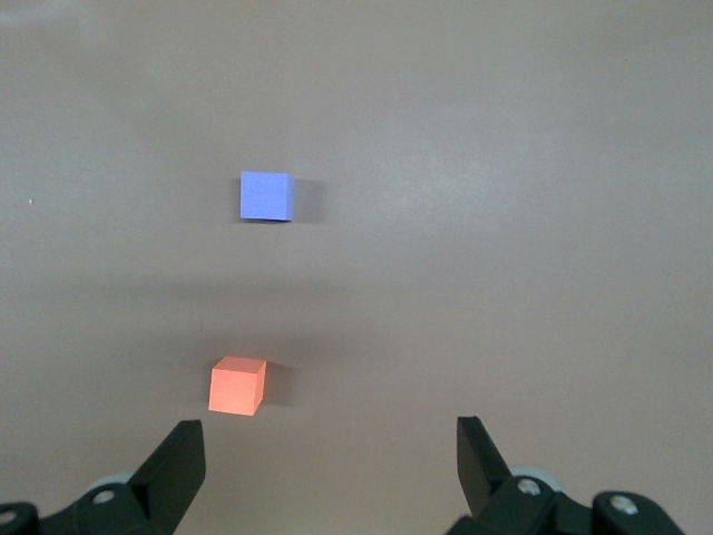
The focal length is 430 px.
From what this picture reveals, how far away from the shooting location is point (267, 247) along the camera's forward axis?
62.0cm

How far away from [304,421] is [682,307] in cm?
57.7

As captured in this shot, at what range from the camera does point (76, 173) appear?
0.613 metres

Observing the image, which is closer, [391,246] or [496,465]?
[496,465]

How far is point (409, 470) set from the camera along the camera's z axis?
2.139ft

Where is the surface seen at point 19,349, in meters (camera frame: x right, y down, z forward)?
(-0.511, 0.121, 0.642)

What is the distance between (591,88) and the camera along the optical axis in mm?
587

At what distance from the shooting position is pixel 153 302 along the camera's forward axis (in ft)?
2.072

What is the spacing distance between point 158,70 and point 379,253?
0.400 meters

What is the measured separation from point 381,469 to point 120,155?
1.966ft

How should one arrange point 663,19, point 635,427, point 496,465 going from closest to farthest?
point 496,465
point 663,19
point 635,427

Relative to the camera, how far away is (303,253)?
2.033 ft

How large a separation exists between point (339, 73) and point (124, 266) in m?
0.415

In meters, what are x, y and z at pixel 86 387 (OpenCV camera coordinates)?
(-0.414, 0.179, 0.647)

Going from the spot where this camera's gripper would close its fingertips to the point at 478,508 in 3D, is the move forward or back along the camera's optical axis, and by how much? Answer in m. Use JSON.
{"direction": "back", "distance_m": 0.035}

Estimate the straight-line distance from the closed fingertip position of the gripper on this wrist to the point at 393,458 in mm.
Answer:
540

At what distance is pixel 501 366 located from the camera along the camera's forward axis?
0.632 metres

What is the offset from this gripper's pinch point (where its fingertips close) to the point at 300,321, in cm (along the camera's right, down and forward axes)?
(-7.5, 1.7, 46.7)

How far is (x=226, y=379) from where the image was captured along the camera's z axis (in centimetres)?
58.1

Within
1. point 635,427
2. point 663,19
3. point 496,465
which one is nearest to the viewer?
point 496,465

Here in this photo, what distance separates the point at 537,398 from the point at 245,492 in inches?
18.35

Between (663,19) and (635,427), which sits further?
(635,427)

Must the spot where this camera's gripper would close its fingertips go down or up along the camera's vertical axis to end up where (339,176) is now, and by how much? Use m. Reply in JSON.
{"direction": "up", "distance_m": 0.190}

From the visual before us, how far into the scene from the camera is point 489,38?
1.912 feet

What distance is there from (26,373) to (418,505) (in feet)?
2.064

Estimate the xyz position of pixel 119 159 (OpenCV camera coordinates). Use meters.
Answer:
(-0.341, -0.156, 0.610)

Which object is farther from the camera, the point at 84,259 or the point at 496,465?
the point at 84,259
